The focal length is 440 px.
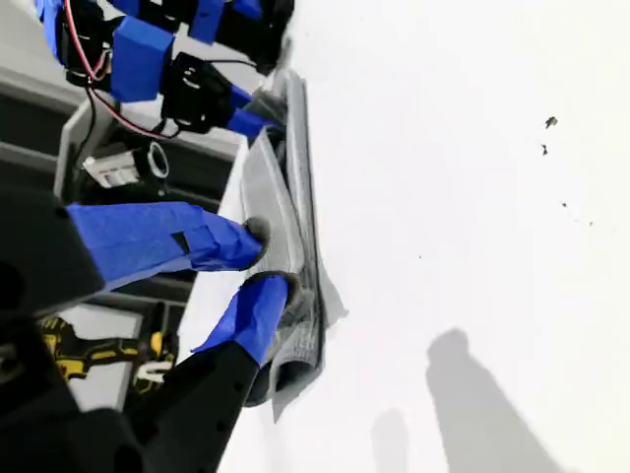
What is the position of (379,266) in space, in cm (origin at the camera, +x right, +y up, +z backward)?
(2.9, -1.4, -21.0)

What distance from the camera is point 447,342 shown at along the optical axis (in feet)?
0.507

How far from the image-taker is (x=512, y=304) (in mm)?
132

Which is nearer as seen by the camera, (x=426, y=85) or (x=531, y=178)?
(x=531, y=178)

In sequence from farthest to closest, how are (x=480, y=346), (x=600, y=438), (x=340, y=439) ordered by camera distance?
(x=340, y=439)
(x=480, y=346)
(x=600, y=438)

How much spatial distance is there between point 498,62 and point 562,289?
92 mm

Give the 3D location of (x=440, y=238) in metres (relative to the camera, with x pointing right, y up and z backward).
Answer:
(0.047, -0.001, -0.172)

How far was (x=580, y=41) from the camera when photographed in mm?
136

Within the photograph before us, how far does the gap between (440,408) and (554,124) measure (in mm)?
98

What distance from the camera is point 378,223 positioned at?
0.732 feet

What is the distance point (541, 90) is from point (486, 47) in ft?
0.142

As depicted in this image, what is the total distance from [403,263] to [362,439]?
7.6 cm

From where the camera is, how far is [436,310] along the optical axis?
0.536ft

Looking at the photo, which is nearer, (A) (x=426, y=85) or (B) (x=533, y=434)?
(B) (x=533, y=434)

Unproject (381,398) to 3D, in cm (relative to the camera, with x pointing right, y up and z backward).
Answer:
(2.6, -6.7, -18.4)

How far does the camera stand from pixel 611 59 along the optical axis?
0.410 ft

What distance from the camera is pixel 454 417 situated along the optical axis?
0.144 m

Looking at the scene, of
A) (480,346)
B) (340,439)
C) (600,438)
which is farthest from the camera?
(340,439)

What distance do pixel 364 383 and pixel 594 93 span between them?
0.461 feet

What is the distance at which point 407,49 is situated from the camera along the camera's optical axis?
0.244 metres

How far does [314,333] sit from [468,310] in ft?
0.391

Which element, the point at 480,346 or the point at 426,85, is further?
the point at 426,85

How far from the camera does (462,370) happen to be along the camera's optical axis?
5.74 inches
